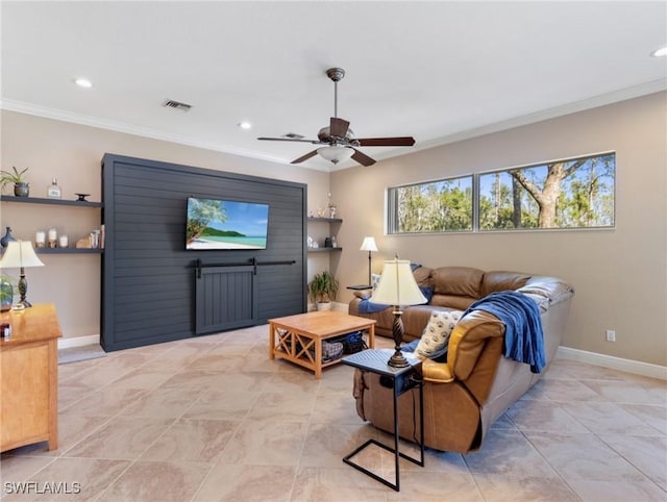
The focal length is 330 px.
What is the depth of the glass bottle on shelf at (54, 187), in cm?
394.5
